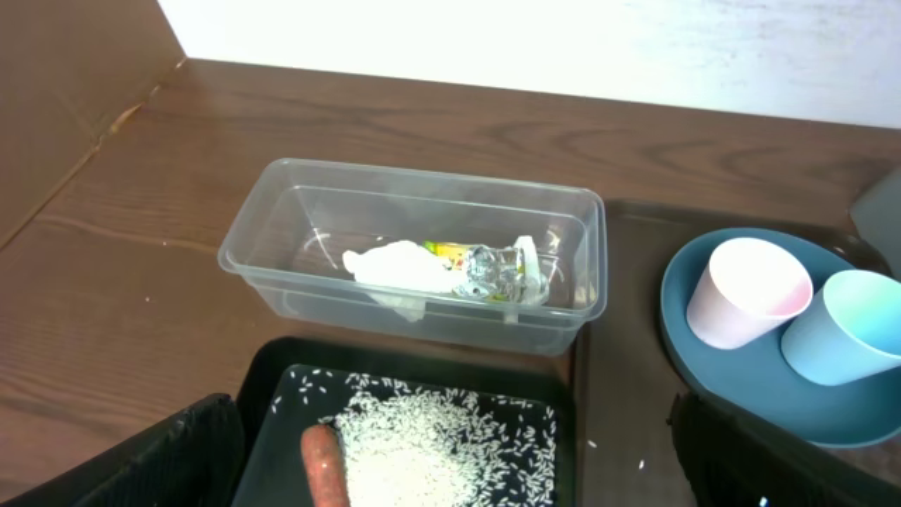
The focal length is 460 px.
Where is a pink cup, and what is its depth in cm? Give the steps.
Pixel: (755, 286)
Edges: (719, 246), (766, 331)
Apparent size = sqrt((766 - 719)^2 + (331 - 246)^2) = 97 px
True size ≈ 7.4 cm
Distance from the camera = focal length * true size / apparent size = 460 * 7.4 / 97 = 35.1 cm
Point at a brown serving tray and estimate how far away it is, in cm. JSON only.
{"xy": [627, 382], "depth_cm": 40.3}
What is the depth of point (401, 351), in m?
0.426
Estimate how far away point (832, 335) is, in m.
0.343
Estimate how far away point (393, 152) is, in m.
0.588
